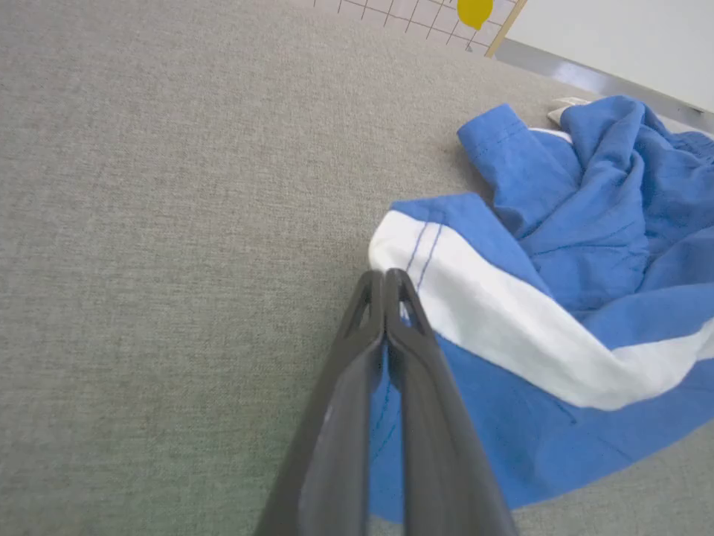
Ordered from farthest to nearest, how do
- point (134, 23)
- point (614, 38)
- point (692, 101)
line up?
point (692, 101)
point (614, 38)
point (134, 23)

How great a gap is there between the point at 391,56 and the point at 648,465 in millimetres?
298

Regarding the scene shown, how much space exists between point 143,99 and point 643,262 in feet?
0.909

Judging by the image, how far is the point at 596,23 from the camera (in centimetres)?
92.1

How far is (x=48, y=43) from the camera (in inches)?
7.21

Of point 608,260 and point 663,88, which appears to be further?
point 663,88

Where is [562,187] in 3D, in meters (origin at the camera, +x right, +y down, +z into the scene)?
(0.124, -0.048, 0.216)

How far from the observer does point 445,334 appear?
13.4 cm

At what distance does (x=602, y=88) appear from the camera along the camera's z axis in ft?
3.640

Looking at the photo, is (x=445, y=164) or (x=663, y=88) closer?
(x=445, y=164)

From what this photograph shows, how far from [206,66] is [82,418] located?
7.14 inches

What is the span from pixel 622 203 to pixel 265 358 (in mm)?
206

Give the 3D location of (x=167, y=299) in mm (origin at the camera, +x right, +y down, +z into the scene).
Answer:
(-73, 12, 143)

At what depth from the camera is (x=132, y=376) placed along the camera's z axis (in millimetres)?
130

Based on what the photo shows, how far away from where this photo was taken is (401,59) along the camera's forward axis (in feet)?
0.875

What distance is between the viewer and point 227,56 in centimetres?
21.1

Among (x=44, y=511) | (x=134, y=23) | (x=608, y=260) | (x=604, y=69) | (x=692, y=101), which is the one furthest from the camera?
(x=692, y=101)

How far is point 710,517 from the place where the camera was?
180mm

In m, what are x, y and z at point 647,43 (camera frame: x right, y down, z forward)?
(0.831, -0.643, 0.973)

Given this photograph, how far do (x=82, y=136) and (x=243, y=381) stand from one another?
130 mm

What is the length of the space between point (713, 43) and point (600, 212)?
1345mm

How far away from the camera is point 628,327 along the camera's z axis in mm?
156

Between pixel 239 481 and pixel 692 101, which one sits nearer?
pixel 239 481
